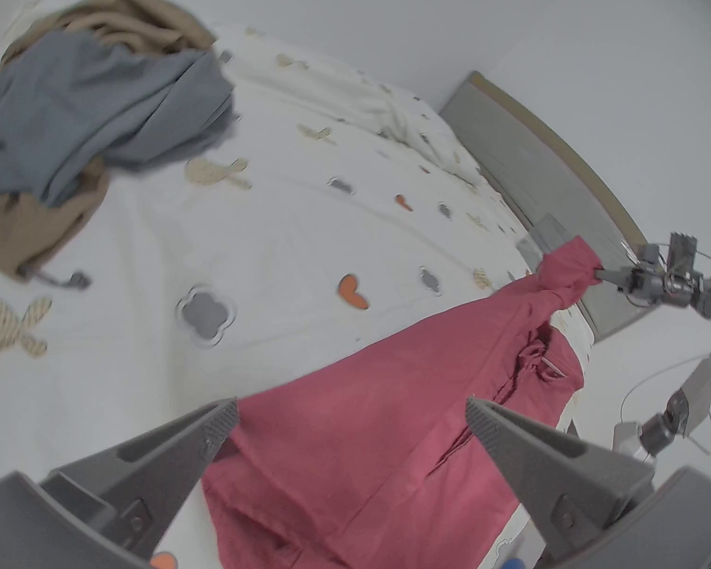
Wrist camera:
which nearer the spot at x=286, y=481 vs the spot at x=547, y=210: the spot at x=286, y=481
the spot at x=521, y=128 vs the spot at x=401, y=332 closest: the spot at x=401, y=332
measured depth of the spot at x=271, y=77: 17.3 inches
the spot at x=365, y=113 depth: 22.3 inches
